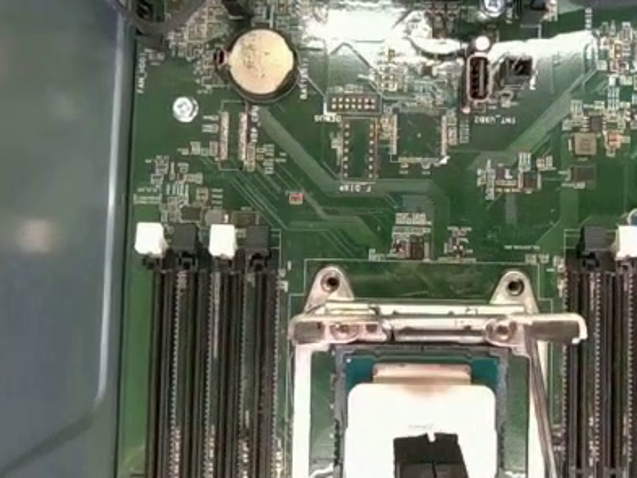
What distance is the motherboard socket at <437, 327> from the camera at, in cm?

Close to 19.0 cm.

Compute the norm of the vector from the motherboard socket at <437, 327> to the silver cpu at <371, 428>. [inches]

roughly 1.4 in

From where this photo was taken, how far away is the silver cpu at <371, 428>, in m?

Its depth is about 0.188 m.

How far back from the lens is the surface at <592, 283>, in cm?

Maybe 18.6 cm.

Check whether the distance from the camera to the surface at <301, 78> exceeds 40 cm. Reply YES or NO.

NO

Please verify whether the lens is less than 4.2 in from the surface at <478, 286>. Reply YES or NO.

NO

